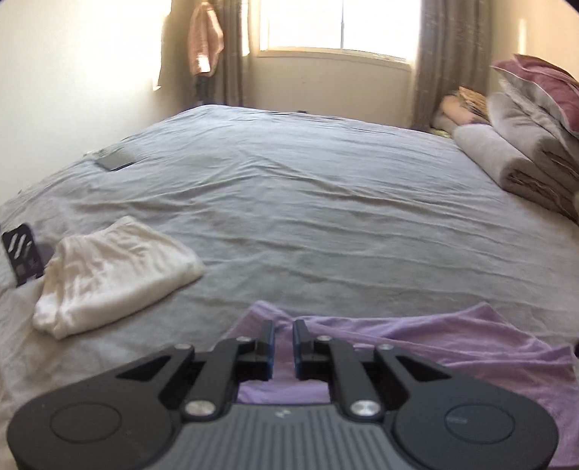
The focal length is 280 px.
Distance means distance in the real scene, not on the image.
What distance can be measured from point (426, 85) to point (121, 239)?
248.0 cm

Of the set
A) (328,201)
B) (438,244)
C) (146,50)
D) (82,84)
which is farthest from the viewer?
(146,50)

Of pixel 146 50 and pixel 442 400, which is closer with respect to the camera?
pixel 442 400

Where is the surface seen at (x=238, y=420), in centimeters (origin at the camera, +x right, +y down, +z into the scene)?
(-1.1, 4.0, 5.1)

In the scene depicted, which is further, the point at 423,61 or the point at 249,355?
the point at 423,61

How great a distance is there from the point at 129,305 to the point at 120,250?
0.10 m

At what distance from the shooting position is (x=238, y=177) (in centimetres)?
56.2

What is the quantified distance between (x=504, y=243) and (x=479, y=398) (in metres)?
0.51

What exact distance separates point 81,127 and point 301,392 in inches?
72.16

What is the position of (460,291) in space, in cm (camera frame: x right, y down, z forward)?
(21.4, 6.5, 29.9)

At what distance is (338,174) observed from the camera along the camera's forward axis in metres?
0.62

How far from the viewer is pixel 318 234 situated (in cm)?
39.2

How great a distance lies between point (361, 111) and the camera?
2.30m

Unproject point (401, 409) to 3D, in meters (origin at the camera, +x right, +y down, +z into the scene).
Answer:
(0.027, 0.041, 0.054)

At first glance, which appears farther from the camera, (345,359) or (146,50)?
(146,50)

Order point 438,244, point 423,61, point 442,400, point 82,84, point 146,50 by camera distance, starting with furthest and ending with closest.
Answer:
1. point 423,61
2. point 146,50
3. point 82,84
4. point 438,244
5. point 442,400

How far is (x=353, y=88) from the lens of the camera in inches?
87.60

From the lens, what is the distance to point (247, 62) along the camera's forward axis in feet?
7.21

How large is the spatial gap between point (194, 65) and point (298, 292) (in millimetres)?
2340

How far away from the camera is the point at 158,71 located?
6.039 feet

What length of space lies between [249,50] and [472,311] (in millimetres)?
2676

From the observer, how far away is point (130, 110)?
1671 millimetres

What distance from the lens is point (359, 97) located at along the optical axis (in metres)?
2.25
